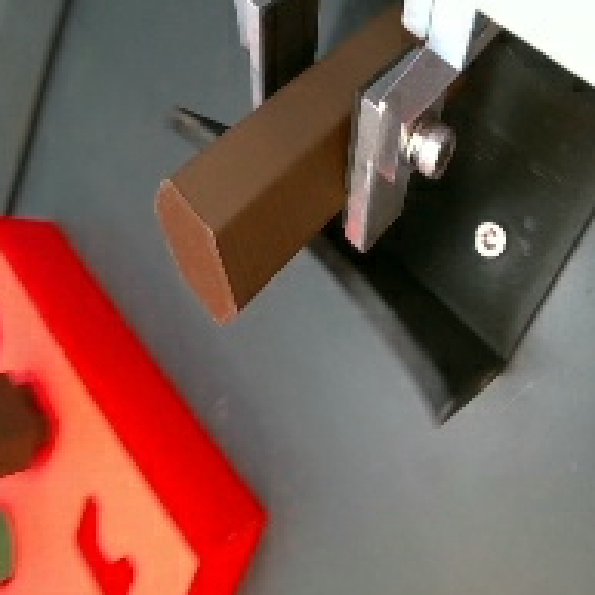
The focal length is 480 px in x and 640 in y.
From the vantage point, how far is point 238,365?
25.2cm

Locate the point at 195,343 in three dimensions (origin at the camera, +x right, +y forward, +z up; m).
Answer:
(-0.056, 0.268, -0.019)

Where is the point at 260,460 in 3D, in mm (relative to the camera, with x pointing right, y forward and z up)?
(-19, 245, -61)

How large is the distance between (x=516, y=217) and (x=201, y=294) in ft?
0.370

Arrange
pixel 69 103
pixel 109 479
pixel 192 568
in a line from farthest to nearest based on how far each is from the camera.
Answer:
pixel 69 103
pixel 109 479
pixel 192 568

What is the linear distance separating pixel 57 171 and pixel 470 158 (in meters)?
0.289

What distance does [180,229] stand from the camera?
12.8 centimetres

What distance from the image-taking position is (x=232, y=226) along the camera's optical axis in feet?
0.388

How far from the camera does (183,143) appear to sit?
0.272 meters

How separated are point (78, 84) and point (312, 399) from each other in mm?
237

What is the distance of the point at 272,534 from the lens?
0.791ft

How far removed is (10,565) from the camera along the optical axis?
0.281m

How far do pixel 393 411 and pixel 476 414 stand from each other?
0.112 ft

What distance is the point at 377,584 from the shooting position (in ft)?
0.694

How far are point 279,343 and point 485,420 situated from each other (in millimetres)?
98

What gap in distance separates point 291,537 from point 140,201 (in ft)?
0.559

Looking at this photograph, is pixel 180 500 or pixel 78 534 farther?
pixel 78 534

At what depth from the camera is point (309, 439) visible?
22.9 cm

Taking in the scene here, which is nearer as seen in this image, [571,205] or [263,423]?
[571,205]

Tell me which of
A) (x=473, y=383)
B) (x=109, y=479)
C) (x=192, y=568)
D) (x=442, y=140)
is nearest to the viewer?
(x=442, y=140)

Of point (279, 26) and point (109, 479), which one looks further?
point (109, 479)

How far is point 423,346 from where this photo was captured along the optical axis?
0.445ft

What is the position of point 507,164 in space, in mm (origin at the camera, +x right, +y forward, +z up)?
(76, 173, 36)
